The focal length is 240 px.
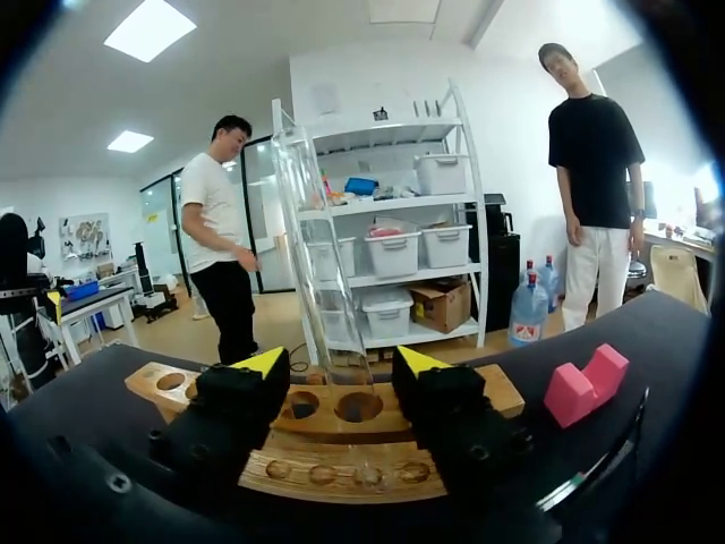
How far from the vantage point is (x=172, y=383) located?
0.112 m

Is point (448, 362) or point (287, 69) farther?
point (287, 69)

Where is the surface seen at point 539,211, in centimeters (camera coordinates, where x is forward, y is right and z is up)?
(155.8, 166.5, 46.1)

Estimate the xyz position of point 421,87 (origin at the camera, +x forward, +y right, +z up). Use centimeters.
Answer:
(151.0, 60.4, 145.3)

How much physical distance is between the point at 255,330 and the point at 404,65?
9.260ft

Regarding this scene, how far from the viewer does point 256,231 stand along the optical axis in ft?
10.866

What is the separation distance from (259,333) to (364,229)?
1.372 m

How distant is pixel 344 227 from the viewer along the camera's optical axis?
69.62 inches

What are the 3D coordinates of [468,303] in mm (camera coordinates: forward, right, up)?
(1442, 798, -259)

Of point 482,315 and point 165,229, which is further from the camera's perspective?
point 165,229

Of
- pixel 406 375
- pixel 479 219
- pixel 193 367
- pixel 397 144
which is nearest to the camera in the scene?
pixel 406 375

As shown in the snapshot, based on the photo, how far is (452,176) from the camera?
1198 mm

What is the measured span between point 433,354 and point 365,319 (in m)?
0.514

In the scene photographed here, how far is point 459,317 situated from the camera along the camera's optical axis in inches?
55.63

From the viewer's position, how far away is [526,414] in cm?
12.8

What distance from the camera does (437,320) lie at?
139.6 cm

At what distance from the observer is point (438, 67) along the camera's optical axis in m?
1.444

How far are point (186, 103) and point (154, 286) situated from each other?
2.720m

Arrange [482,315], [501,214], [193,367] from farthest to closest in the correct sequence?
[501,214], [482,315], [193,367]

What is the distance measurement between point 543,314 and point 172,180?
5.176m

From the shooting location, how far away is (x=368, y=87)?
1.553 m

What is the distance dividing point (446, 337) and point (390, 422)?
148.6 centimetres
